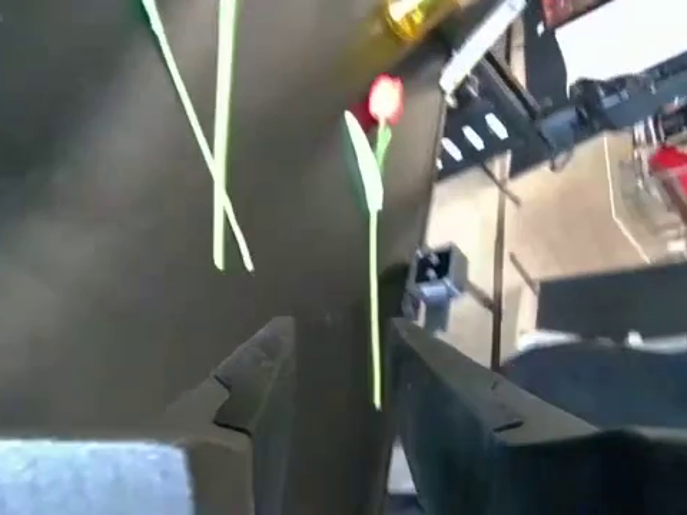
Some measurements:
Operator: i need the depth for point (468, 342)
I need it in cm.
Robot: Approx. 205.6 cm
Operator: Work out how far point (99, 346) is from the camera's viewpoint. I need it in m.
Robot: Approx. 0.250 m
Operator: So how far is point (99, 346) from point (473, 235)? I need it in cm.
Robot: Approx. 221.1 cm
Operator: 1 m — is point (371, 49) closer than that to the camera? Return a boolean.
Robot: True
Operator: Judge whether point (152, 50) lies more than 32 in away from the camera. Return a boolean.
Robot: False
